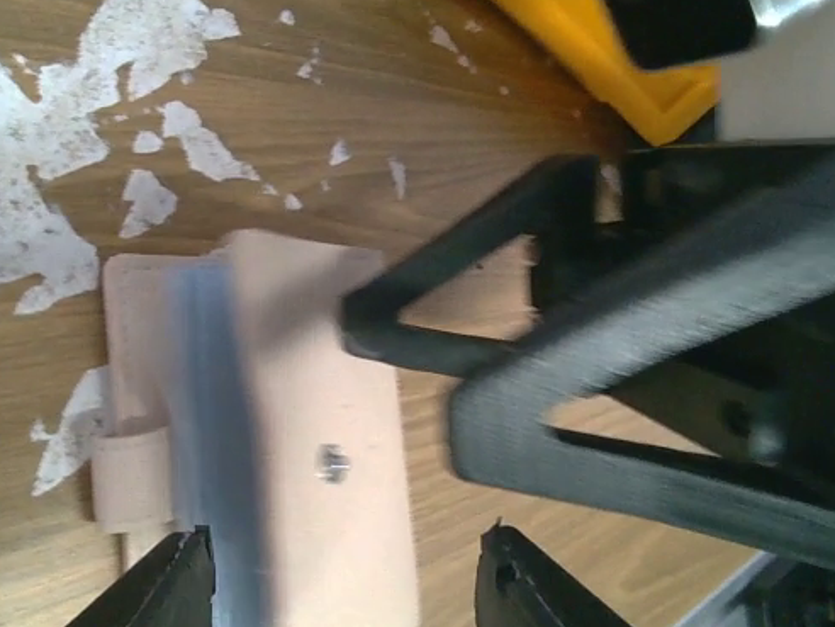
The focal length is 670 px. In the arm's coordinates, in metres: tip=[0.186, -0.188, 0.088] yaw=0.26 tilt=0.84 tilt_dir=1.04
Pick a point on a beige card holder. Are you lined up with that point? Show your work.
Beige card holder: at (328, 461)
Where the gripper would land if it went straight down: (140, 509)
Error right in the image ≈ 0.034 m
Error up in the image ≈ 0.011 m
Image right, in the arm's axes = (cos(yaw), sin(yaw)) = (cos(0.26), sin(0.26)) = (0.966, 0.257)
Image up, in the arm's axes = (-sin(yaw), cos(yaw)) = (-0.257, 0.966)
Move = error right · image right + error up · image up = 0.034 · (0.966, 0.257) + 0.011 · (-0.257, 0.966) = (0.030, 0.019) m
New position = tip + move = (0.186, -0.188) + (0.030, 0.019) = (0.216, -0.169) m
Length of the move = √(0.030² + 0.019²) = 0.036 m
Lined up (within 0.02 m)? 0.036 ≥ 0.02, so no
